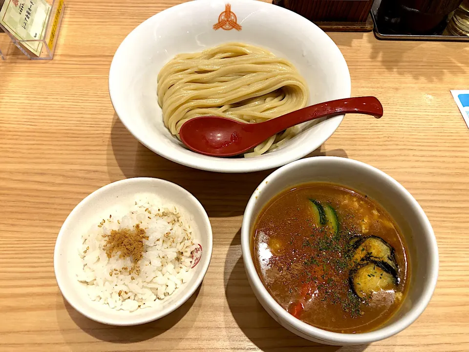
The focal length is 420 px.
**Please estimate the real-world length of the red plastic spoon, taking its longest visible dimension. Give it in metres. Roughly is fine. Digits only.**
0.17

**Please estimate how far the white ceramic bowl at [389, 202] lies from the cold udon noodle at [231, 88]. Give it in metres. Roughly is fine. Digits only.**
0.18

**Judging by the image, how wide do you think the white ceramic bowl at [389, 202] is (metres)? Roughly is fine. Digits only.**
0.14

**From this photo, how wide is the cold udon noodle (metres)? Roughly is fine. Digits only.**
0.14

